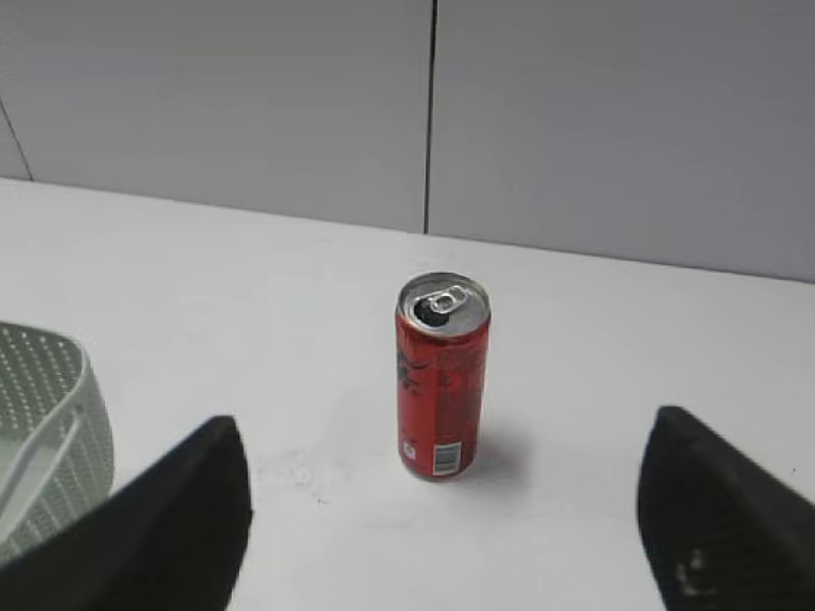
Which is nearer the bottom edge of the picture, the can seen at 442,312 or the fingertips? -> The fingertips are nearer the bottom of the picture than the can seen at 442,312.
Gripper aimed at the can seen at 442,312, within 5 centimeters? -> No
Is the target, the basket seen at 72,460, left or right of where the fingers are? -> That's left.
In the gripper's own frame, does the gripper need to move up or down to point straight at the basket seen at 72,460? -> Move down.
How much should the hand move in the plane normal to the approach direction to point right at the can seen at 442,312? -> It's 0.1 centimeters to the right and 8.5 centimeters down in the gripper's frame.
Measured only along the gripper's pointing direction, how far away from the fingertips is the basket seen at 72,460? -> Estimated 17.8 centimeters.
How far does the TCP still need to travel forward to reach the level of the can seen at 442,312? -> Estimated 26.4 centimeters.
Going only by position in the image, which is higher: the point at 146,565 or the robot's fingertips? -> The robot's fingertips are higher in the image.
